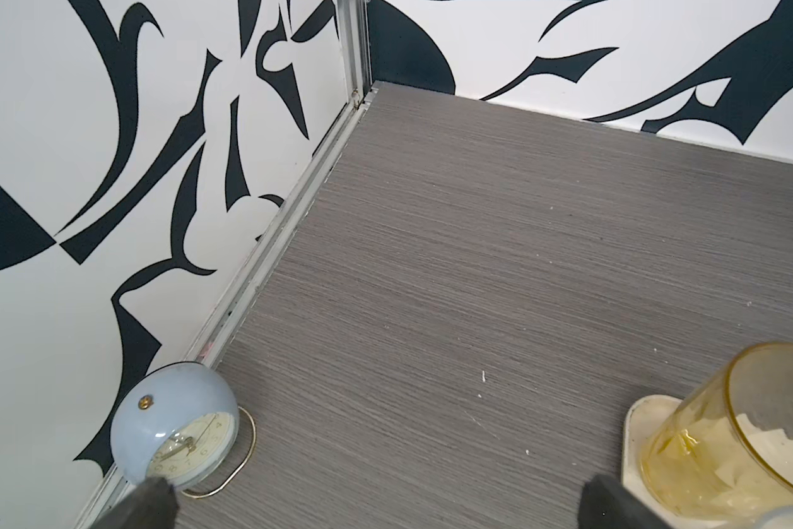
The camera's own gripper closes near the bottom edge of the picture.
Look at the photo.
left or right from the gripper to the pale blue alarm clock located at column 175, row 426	left
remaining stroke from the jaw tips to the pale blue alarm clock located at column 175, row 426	15.3cm
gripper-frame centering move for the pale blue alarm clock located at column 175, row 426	left 13.2cm, then down 13.7cm
